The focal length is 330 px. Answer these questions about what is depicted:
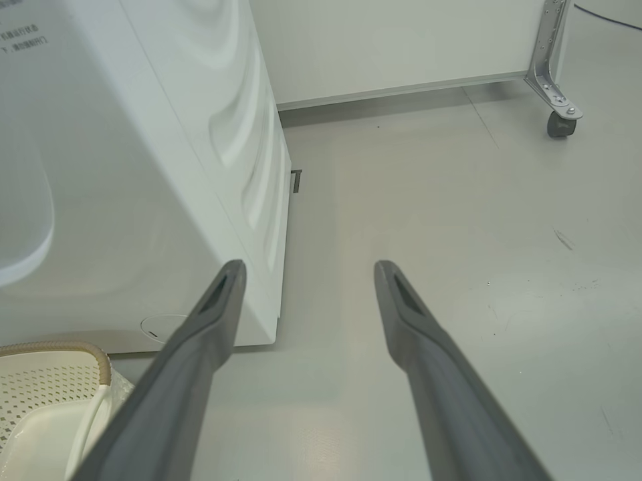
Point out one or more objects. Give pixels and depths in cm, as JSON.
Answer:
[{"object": "metal leg", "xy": [544, 60], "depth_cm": 77.9}, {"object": "caster", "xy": [558, 125], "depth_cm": 71.2}, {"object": "white panel", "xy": [397, 46], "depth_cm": 74.9}, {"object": "pale grey floor", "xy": [471, 201], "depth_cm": 64.8}]

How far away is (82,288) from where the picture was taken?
33.6 cm

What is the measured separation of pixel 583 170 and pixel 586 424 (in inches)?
19.22

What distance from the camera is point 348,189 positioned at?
2.374 ft

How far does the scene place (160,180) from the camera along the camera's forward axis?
0.238m

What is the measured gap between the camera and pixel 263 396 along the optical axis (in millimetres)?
442

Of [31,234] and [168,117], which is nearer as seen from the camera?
[168,117]

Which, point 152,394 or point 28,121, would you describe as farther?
point 28,121

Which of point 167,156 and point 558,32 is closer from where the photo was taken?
point 167,156

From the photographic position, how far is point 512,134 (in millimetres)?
766

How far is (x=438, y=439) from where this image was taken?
0.205 feet

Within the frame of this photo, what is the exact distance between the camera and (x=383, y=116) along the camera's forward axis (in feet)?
2.938

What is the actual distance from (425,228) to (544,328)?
242mm

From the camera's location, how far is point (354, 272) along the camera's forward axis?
57.0 cm

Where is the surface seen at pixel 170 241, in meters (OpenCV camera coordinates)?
(-0.137, 0.000, 0.287)

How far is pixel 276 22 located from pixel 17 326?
2.358 feet

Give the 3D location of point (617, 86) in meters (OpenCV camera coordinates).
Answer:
(0.716, -0.372, 0.849)

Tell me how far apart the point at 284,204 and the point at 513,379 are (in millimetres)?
466
